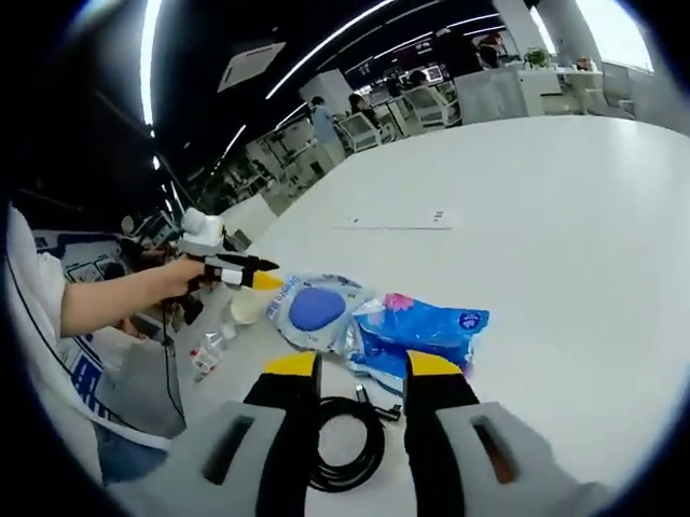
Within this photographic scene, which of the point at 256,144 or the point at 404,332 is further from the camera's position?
the point at 256,144

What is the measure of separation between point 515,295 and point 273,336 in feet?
1.180

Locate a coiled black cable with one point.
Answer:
(343, 432)

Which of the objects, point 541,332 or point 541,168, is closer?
point 541,332

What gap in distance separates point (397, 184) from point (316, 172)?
4.481m

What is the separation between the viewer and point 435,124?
2.296 m

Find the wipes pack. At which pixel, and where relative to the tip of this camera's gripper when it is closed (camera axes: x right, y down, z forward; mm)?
(312, 309), offset (-78, 30, 201)

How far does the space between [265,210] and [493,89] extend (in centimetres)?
224.5

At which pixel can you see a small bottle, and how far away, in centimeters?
[205,349], 33.4 centimeters

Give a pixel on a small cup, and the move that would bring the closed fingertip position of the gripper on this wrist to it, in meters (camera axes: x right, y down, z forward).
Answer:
(247, 309), offset (-0.221, 0.055, 0.265)

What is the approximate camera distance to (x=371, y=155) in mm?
931

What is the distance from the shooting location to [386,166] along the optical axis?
28.02 inches

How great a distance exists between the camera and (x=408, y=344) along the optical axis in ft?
0.640

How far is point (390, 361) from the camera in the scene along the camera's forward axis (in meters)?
0.212

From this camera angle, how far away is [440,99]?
79.00 inches

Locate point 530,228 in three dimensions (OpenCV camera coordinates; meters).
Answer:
(0.238, -0.032, 0.243)

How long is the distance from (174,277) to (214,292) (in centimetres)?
46.6

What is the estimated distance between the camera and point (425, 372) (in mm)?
83

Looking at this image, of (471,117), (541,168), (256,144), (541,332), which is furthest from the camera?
(256,144)

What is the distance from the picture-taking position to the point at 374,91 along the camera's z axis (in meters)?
2.855

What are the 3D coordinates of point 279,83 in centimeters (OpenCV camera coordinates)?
(-167.1, -368.9, 373.3)
